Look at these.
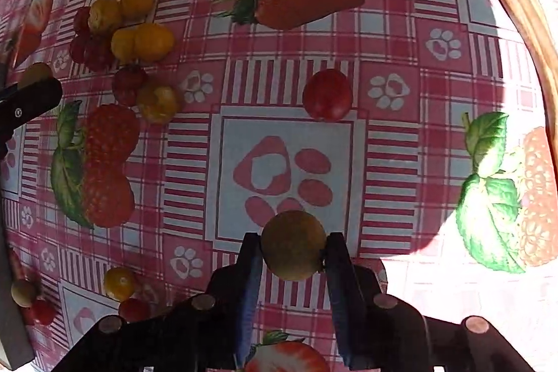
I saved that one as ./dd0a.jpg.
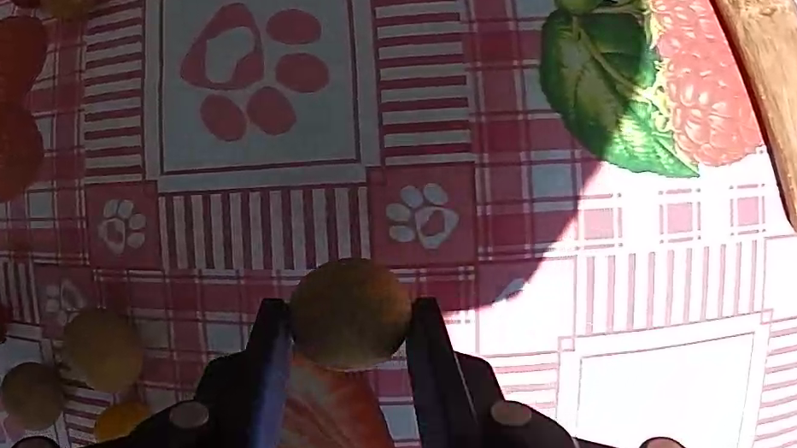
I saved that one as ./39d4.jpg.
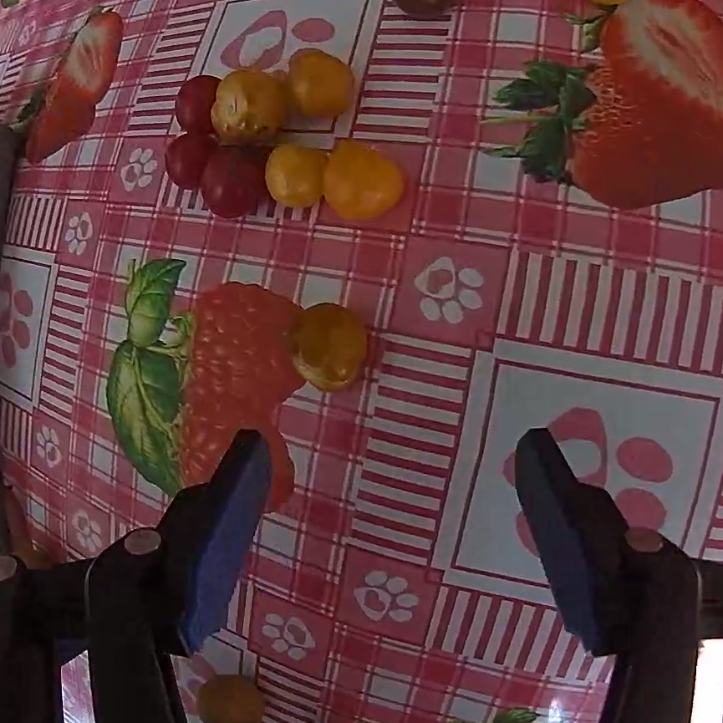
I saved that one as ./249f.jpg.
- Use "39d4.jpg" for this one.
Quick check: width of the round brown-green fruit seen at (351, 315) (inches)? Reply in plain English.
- It's about 1.0 inches across.
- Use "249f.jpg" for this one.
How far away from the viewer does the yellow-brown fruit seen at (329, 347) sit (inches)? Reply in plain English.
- It's 5.2 inches away.
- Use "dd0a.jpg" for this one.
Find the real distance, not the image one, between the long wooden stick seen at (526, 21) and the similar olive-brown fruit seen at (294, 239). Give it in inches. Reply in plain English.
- Estimated: 6.6 inches.
